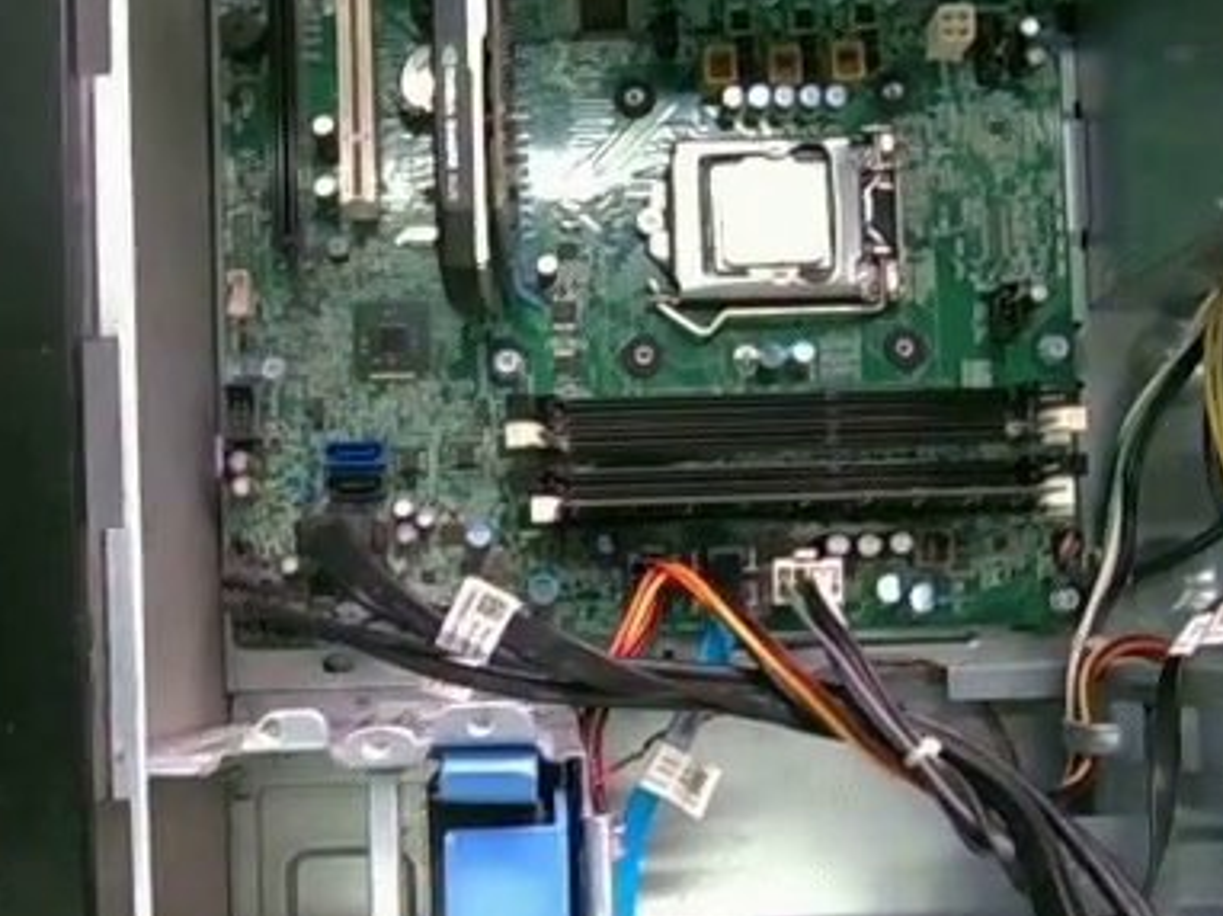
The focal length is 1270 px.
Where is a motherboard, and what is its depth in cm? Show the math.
Location: (641, 158)
Endpoints: (222, 235), (1070, 235)
Size in pixels = 1070 - 222 = 848 px
Physical size ≈ 24.6 cm
Depth = focal length * physical size / size in pixels = 1270 * 24.6 / 848 = 36.8 cm
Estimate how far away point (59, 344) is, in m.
0.202
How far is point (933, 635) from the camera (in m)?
0.372
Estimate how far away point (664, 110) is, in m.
0.366
